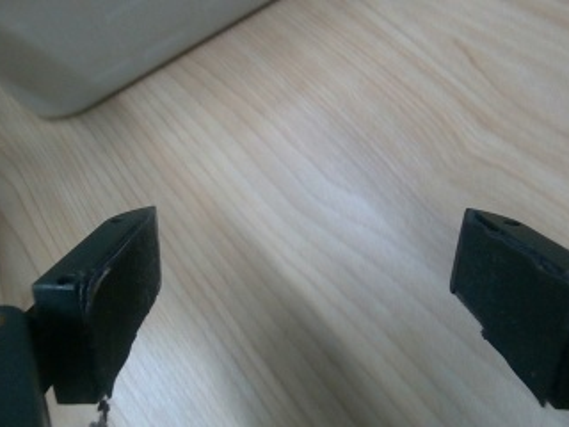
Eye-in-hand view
distance camera to the point at (52, 248) (millimetres): 161
distance between the point at (482, 152) and the point at (152, 351) (millimetres): 151
depth reading for the point at (566, 322) (millimetres): 65
the point at (482, 152) depth (from camera) (millimetres): 161
viewer distance to the point at (6, 143) (millimetres): 193
distance from camera to the point at (136, 148) (millimetres): 182
